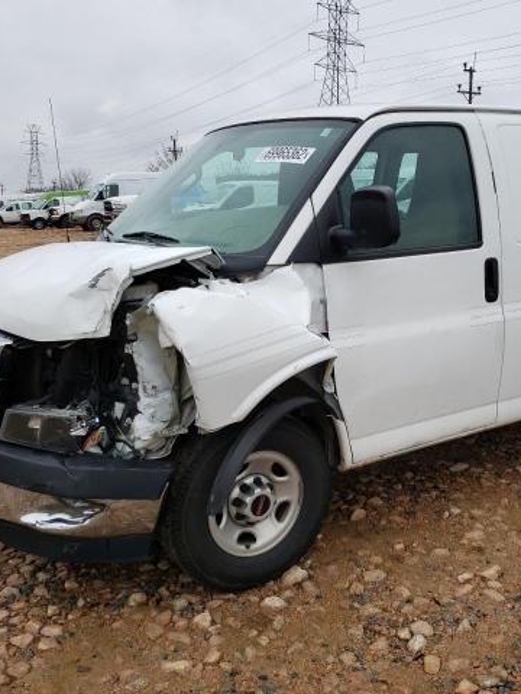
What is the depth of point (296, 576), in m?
3.40
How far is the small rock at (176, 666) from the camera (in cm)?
282.5
